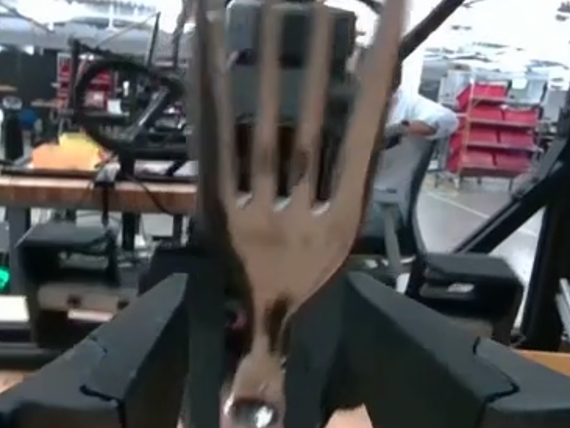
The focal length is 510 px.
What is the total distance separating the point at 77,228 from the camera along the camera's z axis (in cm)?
18.8

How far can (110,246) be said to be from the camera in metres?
0.188

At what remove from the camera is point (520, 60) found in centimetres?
531.3

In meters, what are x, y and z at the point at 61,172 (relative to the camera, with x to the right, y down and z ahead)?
(-0.699, -0.130, 1.510)

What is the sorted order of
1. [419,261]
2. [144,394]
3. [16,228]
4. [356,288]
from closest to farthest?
[144,394] < [356,288] < [419,261] < [16,228]

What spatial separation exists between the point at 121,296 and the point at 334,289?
0.274ft

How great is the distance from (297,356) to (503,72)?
584.6 cm

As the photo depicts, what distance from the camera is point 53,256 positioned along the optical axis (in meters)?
0.188

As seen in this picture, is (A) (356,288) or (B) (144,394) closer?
(B) (144,394)

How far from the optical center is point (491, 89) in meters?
5.495

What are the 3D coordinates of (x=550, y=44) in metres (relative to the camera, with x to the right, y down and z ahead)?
(2.592, -1.674, 5.273)

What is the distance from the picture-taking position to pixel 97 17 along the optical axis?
14.911 feet

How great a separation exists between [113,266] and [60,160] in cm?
162.8

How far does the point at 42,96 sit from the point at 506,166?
4929 mm

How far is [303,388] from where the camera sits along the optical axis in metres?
0.157

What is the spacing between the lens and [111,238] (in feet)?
0.615

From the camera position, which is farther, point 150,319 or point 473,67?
point 473,67

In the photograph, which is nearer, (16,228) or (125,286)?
(125,286)

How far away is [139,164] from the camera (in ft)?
5.698

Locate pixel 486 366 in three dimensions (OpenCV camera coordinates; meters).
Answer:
(0.026, 0.020, 0.069)

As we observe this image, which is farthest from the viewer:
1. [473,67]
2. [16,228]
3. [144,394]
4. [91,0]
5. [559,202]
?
[473,67]

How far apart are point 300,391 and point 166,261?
6.2 centimetres

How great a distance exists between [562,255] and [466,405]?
593 mm
